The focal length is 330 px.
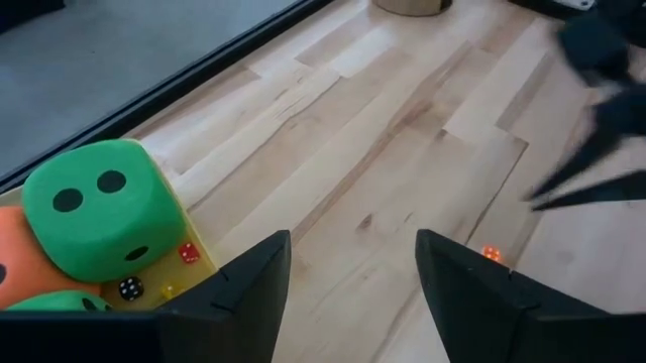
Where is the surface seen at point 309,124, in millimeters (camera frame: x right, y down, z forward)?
(-19, -69, 377)

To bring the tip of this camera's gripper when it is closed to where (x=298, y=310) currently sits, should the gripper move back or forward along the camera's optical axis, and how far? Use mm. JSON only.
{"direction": "forward", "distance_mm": 155}

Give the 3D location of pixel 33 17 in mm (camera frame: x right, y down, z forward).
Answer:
(-1836, -1049, 2039)

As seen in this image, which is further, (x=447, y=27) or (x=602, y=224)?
(x=447, y=27)

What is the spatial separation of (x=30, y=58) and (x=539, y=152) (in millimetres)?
2522

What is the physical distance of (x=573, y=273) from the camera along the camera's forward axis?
0.282 metres

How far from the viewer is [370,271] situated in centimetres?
28.3

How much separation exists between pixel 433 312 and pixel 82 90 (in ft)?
7.126

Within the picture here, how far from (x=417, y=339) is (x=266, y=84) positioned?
1.085ft

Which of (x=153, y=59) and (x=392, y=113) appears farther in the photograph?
(x=153, y=59)

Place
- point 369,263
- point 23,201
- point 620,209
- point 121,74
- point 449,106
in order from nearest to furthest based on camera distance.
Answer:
point 23,201 → point 369,263 → point 620,209 → point 449,106 → point 121,74

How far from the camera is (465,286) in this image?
0.076 metres

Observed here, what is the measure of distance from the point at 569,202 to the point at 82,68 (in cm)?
231.5

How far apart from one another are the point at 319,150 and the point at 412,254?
14.5cm

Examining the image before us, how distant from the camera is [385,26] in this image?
488mm

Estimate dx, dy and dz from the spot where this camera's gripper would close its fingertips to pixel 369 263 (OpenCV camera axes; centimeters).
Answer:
(2.9, 5.1, 17.7)

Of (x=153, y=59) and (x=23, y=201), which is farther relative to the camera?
(x=153, y=59)

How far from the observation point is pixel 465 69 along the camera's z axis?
0.433 metres

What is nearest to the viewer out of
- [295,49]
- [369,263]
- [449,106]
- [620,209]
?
[369,263]

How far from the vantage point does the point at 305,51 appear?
453 mm

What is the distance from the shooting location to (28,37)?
1.954 meters

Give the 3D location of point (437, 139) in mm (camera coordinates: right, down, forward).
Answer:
(125, -50, 366)

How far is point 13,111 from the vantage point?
64.14 inches

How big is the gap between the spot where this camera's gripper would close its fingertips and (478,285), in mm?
46

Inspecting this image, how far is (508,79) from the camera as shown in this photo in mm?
423

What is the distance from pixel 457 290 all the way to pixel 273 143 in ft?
0.998

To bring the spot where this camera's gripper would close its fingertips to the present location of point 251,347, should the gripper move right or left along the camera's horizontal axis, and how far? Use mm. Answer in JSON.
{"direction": "left", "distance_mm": 26}
